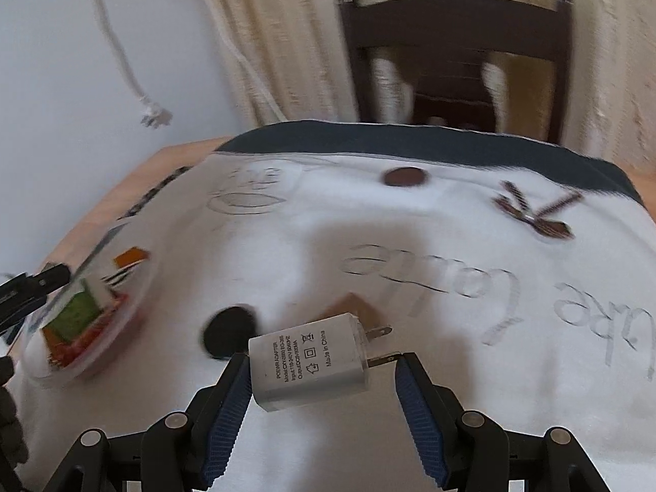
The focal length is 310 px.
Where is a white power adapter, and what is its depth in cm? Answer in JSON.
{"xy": [315, 361], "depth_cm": 11.0}
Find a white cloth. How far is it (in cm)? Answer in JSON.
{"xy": [543, 334], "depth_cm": 15.6}
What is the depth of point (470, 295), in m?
0.190
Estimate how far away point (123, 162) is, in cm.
56.7
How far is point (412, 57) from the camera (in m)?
0.429
